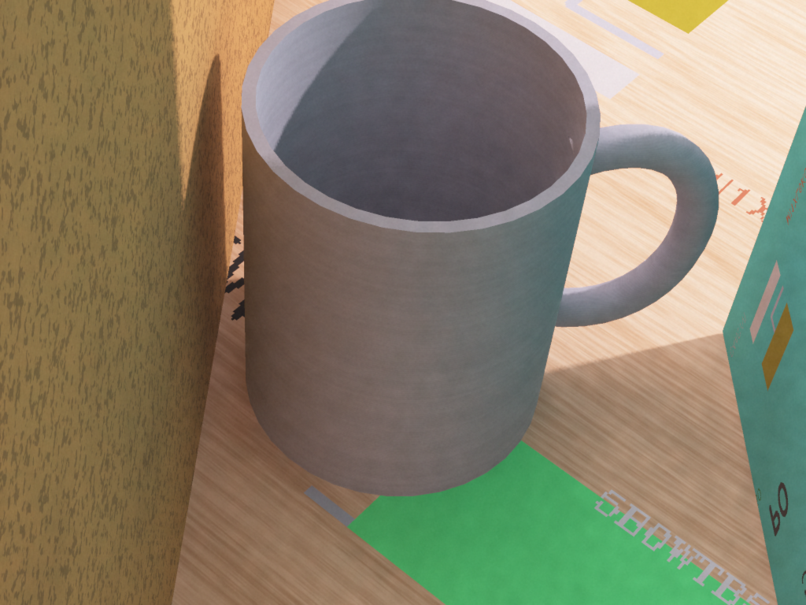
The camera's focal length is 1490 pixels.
1. how far between the mug near [428, 306] and point [179, 493]
In cm, please. Format: JSON
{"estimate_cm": 7.6}
2. Along the viewing direction, how far away is the mug near [428, 306]? In cm, please. Format: JSON
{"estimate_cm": 31.0}
3. Are the camera and point [179, 493] separated by more than 44 cm? Format: JSON
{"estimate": false}
